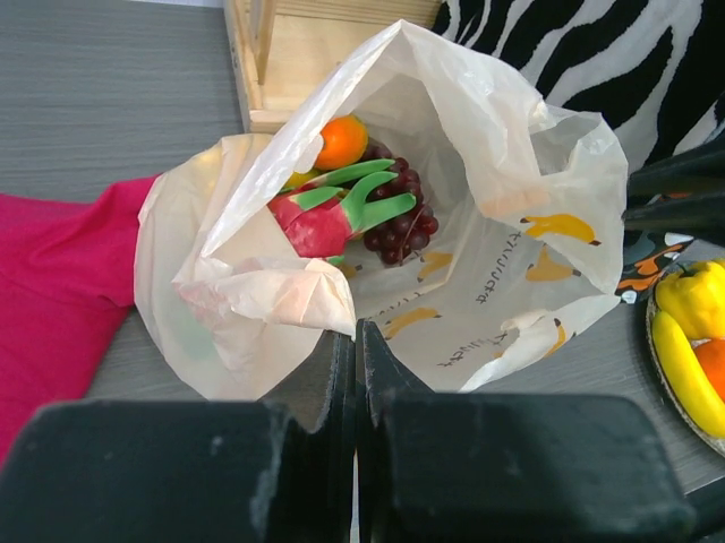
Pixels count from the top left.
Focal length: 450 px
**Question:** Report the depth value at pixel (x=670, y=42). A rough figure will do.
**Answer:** Maybe 34 centimetres.

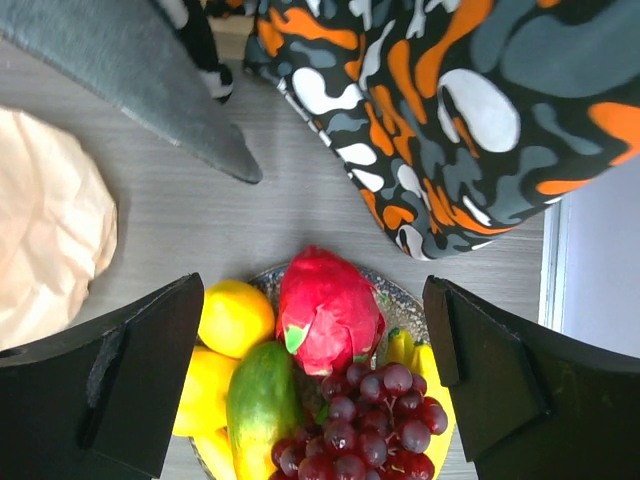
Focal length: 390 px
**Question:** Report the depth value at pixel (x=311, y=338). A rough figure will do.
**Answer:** Maybe 31 centimetres.

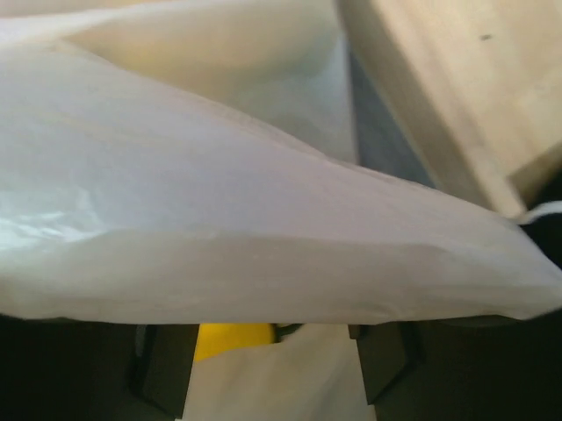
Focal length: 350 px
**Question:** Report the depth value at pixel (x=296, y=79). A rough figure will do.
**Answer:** Maybe 23 centimetres.

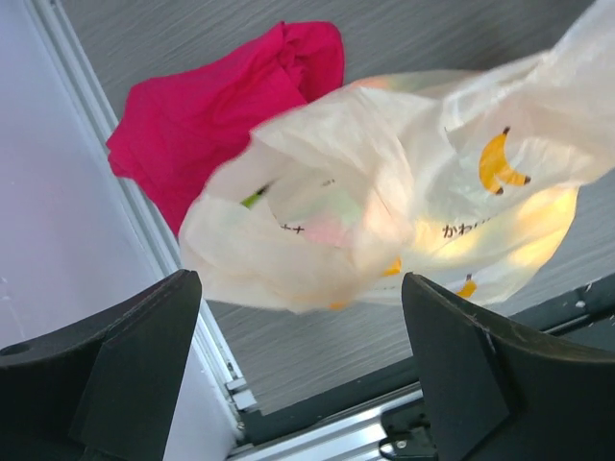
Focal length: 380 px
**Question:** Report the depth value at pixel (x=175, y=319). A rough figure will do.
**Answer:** Maybe 12 centimetres.

